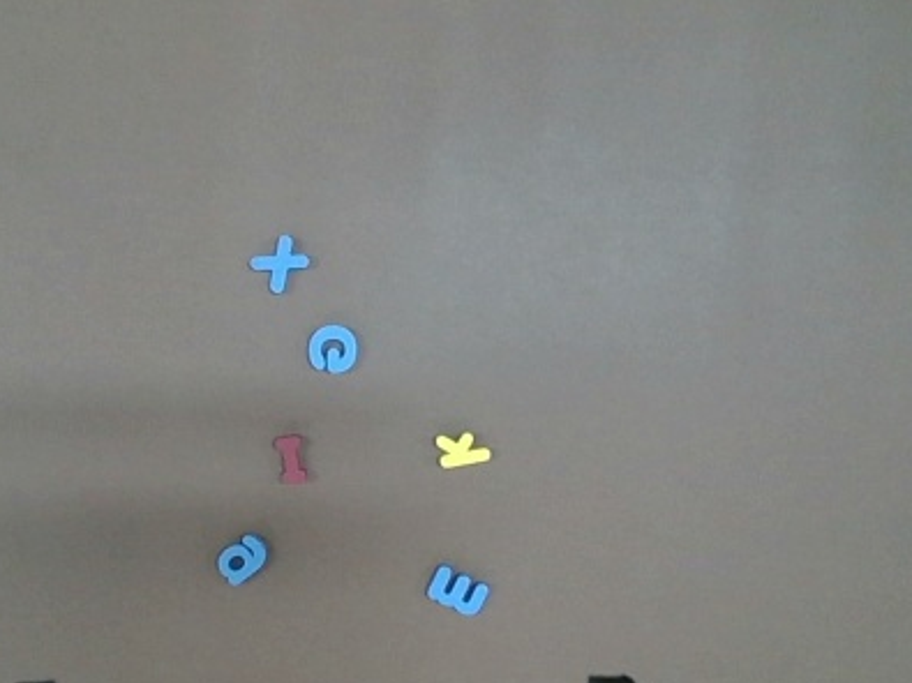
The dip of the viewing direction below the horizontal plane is 86°.
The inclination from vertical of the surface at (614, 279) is 90°.
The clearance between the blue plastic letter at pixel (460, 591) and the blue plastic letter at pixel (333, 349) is 144 mm.
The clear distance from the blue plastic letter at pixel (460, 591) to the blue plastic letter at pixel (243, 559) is 109 mm.
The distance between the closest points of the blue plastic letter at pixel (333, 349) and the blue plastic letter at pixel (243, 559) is 117 mm.
